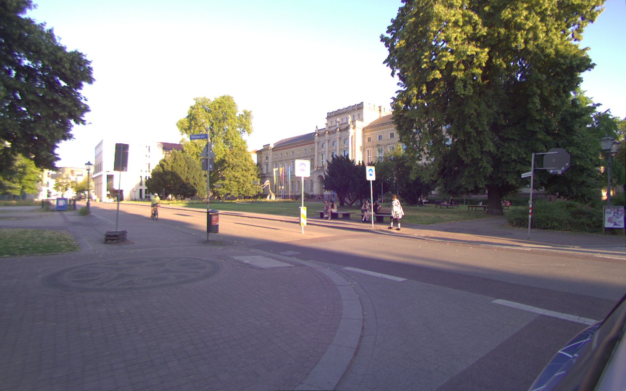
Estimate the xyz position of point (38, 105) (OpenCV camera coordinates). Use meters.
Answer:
(-8.57, -2.64, 10.25)

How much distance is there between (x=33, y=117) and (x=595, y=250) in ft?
58.7

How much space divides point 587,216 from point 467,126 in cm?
806

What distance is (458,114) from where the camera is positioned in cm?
2450

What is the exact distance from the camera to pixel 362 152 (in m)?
79.8

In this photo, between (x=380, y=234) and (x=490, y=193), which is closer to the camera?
(x=380, y=234)

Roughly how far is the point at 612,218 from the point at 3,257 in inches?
804

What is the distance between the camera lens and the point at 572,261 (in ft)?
24.3

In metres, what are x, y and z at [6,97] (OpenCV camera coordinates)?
(-9.21, -2.76, 9.84)

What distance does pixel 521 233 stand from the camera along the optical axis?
1370 centimetres

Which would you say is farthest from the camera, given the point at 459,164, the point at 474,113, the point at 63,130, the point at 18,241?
the point at 459,164

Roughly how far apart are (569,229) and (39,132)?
20.8 metres

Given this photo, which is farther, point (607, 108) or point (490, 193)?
point (607, 108)

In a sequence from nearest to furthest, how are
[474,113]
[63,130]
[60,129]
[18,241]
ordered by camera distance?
[18,241] → [60,129] → [63,130] → [474,113]

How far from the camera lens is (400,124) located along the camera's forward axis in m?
23.8

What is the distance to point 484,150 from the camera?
72.4ft

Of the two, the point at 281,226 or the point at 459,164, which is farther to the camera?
the point at 459,164

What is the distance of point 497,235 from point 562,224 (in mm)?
4339

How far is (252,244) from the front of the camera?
1072 cm

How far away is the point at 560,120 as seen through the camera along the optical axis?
20.9m

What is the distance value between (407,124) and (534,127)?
7681 millimetres

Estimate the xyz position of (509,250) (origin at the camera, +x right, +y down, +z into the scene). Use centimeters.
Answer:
(570, 161, 922)

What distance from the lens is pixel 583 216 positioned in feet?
50.5
